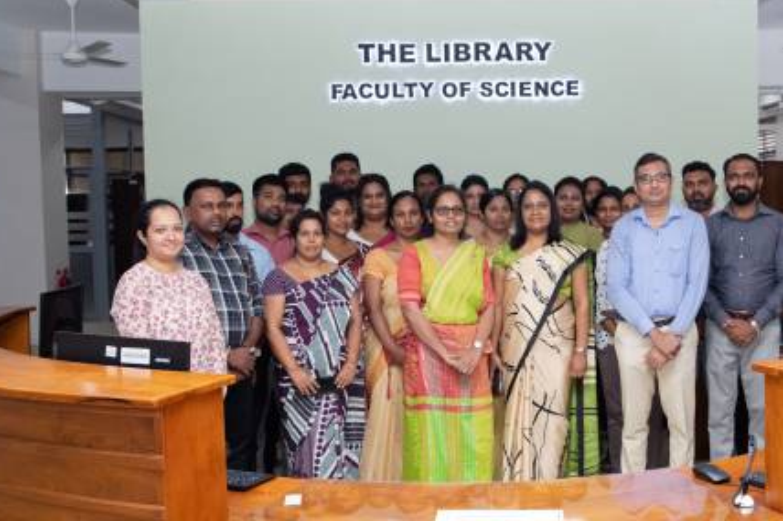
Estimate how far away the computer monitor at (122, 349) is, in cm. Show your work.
Endpoints: (53, 345), (190, 357)
True size ≈ 33.0 cm
Size in pixels = √((190 − 53)² + (357 − 345)²) = 138 px
Focal length ≈ 880 px
Distance from the camera = focal length × true size ÷ size in pixels = 880 × 33.0 ÷ 138 = 210.4 cm
